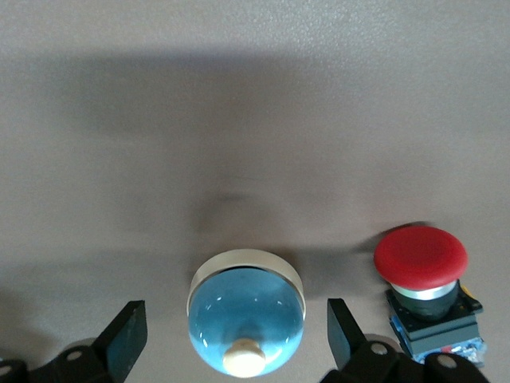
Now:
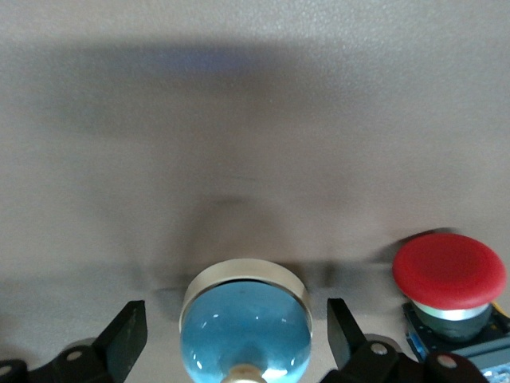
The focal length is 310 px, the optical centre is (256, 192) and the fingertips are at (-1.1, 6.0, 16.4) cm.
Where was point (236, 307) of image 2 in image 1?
[237, 291]
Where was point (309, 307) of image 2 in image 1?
[301, 291]
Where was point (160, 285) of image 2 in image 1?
[170, 273]
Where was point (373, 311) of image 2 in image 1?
[359, 297]
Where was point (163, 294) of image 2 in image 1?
[172, 280]
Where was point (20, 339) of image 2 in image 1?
[43, 323]
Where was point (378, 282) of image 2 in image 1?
[362, 270]
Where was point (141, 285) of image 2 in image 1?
[153, 273]
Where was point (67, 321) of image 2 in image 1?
[86, 306]
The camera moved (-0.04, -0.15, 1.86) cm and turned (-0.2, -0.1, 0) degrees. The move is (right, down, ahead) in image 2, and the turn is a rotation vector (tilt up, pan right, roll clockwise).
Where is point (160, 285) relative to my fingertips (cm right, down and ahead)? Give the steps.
In image 1: (170, 273)
Lens distortion: small
With the camera's turn undone = (170, 273) rotated by (0.2, 0.1, 0) degrees = (171, 272)
Shift in y = 272 - 285 = -13 px
Pixels from centre = 272 - 192 = 80 px
Depth = (focal length * move down - pixels from centre * move ahead) / shift = (310 * (-0.15) - 80 * 1.86) / (-13) = (-46.5 - 148.8) / (-13) = -195.3 / (-13) = 15.0 cm
Right of the camera = (x - centre x) * depth / focal length = (160 - 256) * 15.0 / 310 = -4.6 cm
Down from the camera = (y - centre y) * depth / focal length = (285 - 192) * 15.0 / 310 = 4.5 cm
From the fingertips = (right, down, depth) - fingertips = (-4.6, 4.5, 15.0) - (-1.1, 6.0, 16.4) = (-3.5, -1.5, -1.4) cm
Between the fingers? maybe
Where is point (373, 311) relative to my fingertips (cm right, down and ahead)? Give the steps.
In image 1: (359, 297)
Lens distortion: small
With the camera's turn undone = (359, 297) rotated by (0.2, 0.1, 0) degrees = (359, 296)
Shift in y = 296 - 311 = -15 px
Pixels from centre = 296 - 192 = 104 px
Depth = (focal length * move down - pixels from centre * move ahead) / shift = (310 * (-0.15) - 104 * 1.86) / (-15) = (-46.5 - 193.44) / (-15) = -239.94 / (-15) = 16.0 cm
Right of the camera = (x - centre x) * depth / focal length = (373 - 256) * 16.0 / 310 = 6.0 cm
Down from the camera = (y - centre y) * depth / focal length = (311 - 192) * 16.0 / 310 = 6.1 cm
From the fingertips = (right, down, depth) - fingertips = (6.0, 6.1, 16.0) - (-1.1, 6.0, 16.4) = (7.1, 0.1, -0.4) cm
Between the fingers? no
